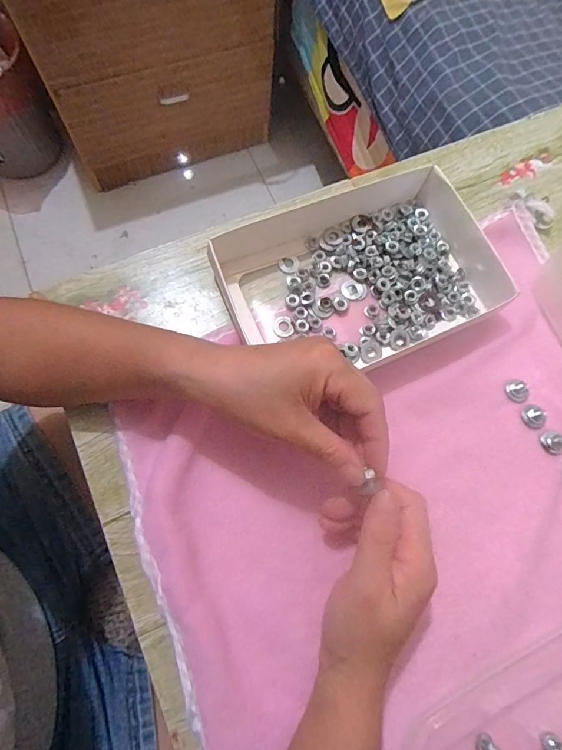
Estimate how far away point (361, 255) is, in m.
0.326
